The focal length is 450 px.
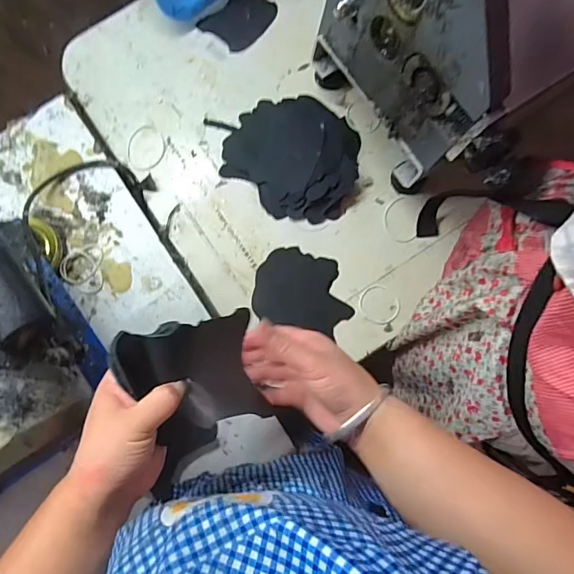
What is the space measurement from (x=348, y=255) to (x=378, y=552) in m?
0.393

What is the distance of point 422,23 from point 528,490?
1.188ft

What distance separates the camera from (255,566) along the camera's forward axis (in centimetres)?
20.5

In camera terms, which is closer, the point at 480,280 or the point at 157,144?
the point at 480,280

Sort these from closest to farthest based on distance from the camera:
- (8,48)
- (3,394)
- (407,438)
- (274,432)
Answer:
(3,394), (407,438), (274,432), (8,48)

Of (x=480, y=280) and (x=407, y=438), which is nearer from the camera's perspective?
(x=407, y=438)

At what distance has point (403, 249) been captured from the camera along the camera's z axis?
0.575 metres

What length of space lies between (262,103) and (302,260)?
7.64 inches

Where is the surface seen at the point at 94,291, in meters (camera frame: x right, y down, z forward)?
(-0.226, 0.006, 0.503)

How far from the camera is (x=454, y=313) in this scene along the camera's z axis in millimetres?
453

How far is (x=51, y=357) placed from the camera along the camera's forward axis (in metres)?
0.342

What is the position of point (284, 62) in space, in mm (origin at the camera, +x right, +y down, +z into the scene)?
(-7, -285, 597)

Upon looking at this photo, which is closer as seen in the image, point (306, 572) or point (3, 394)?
point (306, 572)

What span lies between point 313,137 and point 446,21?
0.633 feet

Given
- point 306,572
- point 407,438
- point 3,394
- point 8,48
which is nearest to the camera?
point 306,572

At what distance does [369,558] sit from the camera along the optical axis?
20.1cm

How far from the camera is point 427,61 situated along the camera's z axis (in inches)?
16.25

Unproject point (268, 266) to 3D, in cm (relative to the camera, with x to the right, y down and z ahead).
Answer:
(-2.5, -2.3, 54.9)

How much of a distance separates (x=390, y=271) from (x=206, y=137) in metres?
0.282

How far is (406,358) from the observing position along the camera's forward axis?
0.558 metres

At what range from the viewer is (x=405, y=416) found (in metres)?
0.355

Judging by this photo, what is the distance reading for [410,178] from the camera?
0.533 meters

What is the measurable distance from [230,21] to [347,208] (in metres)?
0.290
